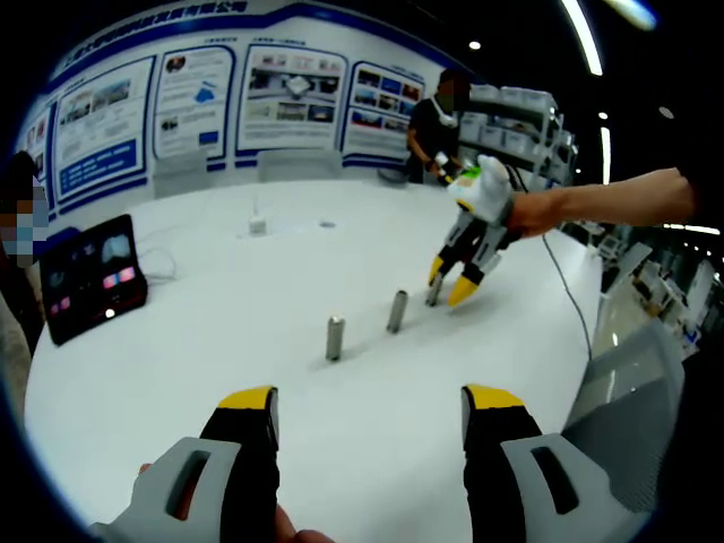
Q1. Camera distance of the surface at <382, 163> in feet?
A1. 8.1

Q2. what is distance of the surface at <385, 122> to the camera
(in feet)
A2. 7.2

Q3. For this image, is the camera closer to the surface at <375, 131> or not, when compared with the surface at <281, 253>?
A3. no

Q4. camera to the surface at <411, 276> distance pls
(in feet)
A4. 1.3

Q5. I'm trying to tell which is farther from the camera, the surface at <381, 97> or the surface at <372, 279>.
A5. surface at <381, 97>

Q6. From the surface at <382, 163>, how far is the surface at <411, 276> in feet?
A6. 8.0

